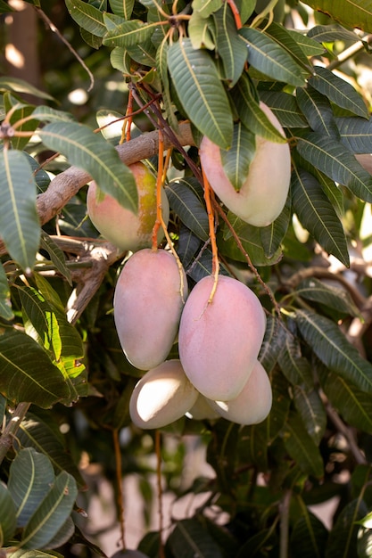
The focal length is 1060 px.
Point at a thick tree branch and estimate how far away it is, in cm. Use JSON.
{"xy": [81, 176], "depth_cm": 111.5}
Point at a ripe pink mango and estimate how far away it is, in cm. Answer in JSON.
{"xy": [220, 337], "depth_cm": 102.1}
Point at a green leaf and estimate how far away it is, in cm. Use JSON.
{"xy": [201, 92], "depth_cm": 97.9}
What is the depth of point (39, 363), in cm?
112.3
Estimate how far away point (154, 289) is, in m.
1.06
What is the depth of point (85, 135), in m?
0.95
